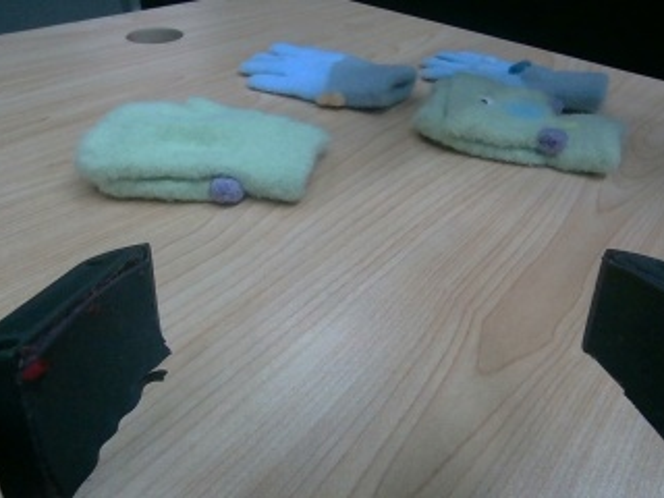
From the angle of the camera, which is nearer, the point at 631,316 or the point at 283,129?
the point at 631,316

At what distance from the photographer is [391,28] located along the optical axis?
45.6cm

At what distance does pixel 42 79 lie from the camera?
318mm

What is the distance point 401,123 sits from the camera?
28.9cm

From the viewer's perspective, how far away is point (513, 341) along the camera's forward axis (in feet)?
0.522

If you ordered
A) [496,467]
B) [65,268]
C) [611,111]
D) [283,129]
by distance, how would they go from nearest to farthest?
[496,467]
[65,268]
[283,129]
[611,111]

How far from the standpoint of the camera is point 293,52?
0.351 metres

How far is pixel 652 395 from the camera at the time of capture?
2.96 inches

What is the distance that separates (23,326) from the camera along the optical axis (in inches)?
2.41

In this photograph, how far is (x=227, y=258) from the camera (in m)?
0.184

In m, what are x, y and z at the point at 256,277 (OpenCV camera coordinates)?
(-0.030, 0.011, 0.177)

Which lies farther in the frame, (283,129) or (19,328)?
(283,129)

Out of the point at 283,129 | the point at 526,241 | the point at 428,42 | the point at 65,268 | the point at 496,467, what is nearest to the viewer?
the point at 496,467

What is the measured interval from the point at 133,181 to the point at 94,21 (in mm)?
326

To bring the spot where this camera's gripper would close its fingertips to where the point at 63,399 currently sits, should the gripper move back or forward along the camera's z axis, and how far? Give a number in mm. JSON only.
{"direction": "back", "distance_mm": 50}

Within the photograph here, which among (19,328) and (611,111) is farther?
(611,111)

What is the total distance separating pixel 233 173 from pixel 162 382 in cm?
10.3

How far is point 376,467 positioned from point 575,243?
0.465 ft

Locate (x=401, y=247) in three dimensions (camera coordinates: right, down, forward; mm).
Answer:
(30, 0, 196)

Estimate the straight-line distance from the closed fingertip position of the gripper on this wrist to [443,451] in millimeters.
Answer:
56

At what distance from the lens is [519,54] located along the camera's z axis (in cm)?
41.3

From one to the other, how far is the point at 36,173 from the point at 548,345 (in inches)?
9.70

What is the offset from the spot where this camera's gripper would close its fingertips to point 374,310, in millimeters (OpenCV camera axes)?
(7, 15, 54)

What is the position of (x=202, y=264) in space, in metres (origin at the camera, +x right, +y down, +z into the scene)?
(-0.052, 0.006, 0.181)

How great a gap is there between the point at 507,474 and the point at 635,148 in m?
0.246

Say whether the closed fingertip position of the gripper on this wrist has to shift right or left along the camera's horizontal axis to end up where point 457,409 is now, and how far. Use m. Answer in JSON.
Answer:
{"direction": "right", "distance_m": 0.029}

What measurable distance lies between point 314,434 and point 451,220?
123mm
